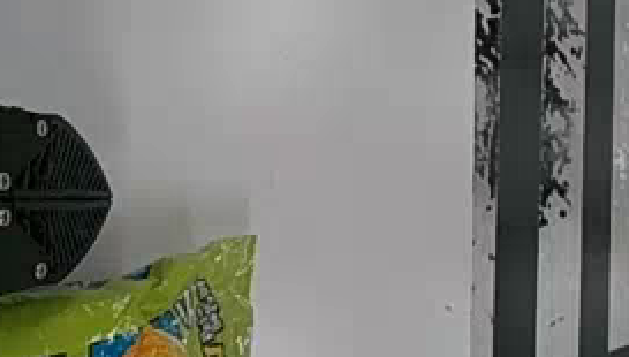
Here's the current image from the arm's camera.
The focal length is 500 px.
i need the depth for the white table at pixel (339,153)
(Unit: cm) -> Depth: 33.7 cm.
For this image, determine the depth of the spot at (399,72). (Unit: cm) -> I'd estimate 37.9 cm.
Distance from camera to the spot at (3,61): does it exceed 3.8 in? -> yes
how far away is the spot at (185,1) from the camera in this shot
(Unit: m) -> It's about 0.265 m away.
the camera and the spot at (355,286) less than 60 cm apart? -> yes
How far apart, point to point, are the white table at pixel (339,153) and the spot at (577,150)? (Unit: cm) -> I'd say 234.8 cm.
